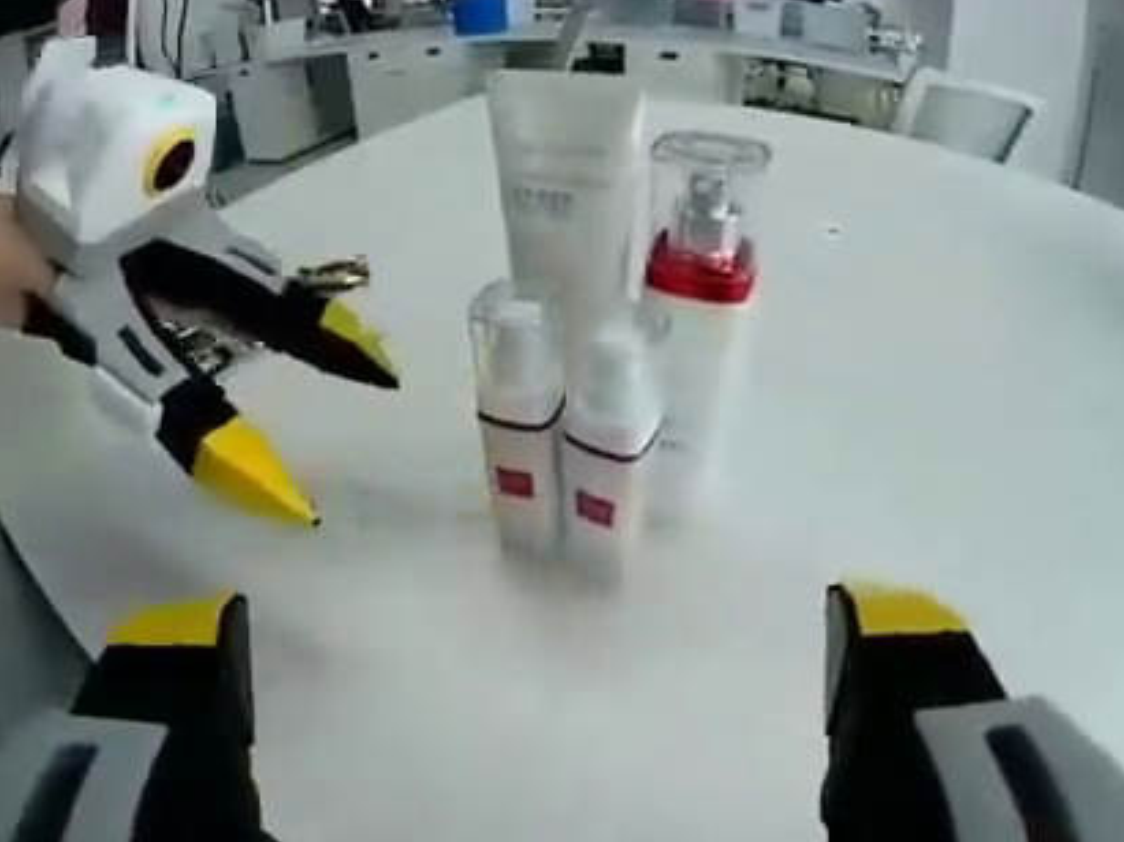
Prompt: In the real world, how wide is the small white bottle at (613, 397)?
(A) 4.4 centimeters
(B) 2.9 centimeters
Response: (B)

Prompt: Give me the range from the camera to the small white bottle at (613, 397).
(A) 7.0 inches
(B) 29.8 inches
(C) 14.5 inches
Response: (A)

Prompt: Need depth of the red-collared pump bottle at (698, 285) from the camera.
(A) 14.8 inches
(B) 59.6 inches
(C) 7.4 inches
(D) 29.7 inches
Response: (C)

